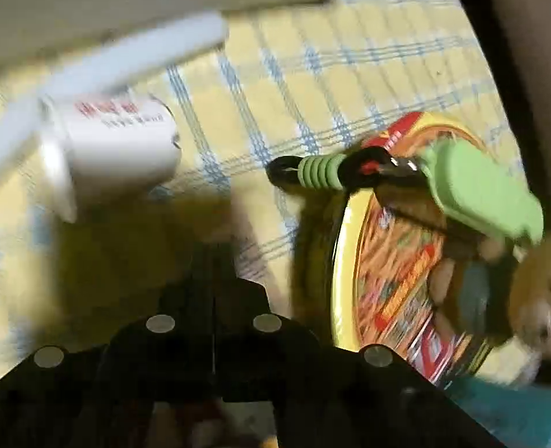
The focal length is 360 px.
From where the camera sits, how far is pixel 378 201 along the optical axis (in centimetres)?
15.3

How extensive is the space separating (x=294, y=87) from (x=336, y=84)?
0.031m

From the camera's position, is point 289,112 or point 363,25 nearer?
point 289,112

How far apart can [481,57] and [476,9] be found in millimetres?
504

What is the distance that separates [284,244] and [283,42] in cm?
11.4

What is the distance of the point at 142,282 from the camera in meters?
0.150

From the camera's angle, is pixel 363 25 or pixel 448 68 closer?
pixel 363 25

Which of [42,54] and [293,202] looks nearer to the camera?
[42,54]

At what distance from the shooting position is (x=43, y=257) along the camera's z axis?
0.130m

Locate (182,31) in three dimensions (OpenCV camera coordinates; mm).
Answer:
(-46, -98, 159)

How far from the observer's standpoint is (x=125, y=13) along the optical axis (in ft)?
0.439

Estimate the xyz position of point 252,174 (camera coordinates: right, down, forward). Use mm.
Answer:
(-11, -24, 174)

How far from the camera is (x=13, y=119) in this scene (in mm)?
122

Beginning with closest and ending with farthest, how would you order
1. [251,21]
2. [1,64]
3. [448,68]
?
[1,64] → [251,21] → [448,68]

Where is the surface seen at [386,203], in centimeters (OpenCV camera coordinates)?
(4.9, -0.8, 15.4)

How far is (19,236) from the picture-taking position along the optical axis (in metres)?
0.125

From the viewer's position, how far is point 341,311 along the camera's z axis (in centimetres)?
13.9

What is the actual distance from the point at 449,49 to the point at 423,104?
0.084 metres

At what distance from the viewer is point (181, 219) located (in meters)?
0.158

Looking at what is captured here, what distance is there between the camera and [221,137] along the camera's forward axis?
0.548 feet

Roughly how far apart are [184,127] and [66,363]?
0.121 m

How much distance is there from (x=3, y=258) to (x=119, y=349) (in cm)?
9.3

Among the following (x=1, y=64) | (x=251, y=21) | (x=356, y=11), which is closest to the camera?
(x=1, y=64)
